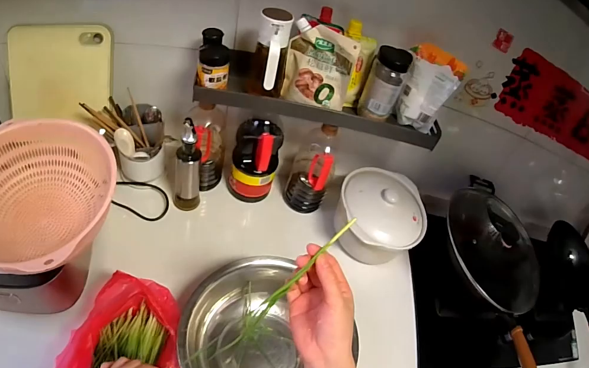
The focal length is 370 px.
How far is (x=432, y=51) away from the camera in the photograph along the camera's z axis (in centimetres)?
65.5

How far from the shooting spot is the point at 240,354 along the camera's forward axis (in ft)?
2.092

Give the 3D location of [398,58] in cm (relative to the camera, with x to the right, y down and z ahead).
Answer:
(20.5, -22.8, 63.4)

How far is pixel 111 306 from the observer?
55.5cm

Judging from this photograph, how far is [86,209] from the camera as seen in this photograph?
0.497 meters

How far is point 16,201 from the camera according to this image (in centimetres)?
44.7

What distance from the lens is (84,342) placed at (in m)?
0.528

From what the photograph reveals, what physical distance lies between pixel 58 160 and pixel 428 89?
0.687 meters

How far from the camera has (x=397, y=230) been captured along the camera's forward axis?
30.27 inches

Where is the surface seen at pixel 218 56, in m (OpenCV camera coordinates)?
(-0.123, -0.226, 0.607)

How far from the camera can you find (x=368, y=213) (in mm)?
758

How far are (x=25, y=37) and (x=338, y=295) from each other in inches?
30.87

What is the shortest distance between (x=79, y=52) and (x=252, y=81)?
0.369 meters

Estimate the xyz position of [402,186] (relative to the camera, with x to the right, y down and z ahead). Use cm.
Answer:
(26.1, 0.3, 84.3)

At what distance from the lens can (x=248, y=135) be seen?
76.4 cm
